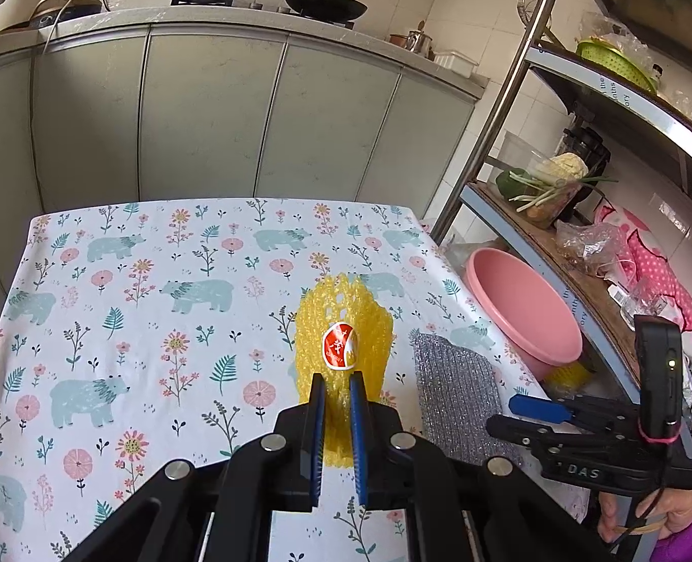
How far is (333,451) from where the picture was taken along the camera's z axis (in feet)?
0.37

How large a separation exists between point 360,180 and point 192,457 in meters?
1.10

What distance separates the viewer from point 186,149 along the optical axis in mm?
791

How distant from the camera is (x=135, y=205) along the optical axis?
284 millimetres

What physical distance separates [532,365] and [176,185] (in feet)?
3.31

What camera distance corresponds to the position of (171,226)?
292 mm

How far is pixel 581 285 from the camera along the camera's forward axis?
447 millimetres

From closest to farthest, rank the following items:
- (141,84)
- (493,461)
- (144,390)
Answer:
(493,461), (144,390), (141,84)

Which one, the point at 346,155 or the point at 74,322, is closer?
the point at 74,322

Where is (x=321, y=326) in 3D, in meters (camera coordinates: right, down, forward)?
(-0.010, 0.019, 0.131)

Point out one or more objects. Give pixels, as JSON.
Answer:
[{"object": "yellow foam fruit net", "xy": [340, 335]}, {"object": "metal shelf rack", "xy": [534, 61]}]

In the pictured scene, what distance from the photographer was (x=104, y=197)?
74.6 centimetres

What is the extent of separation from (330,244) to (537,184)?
19.63 inches

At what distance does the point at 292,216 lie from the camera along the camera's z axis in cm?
36.2

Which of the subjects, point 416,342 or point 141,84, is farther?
point 141,84

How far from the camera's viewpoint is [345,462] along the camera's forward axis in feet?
0.37

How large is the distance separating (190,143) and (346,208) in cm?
67.0

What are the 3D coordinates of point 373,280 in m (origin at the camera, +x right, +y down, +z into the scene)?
(0.029, -0.001, 0.330)
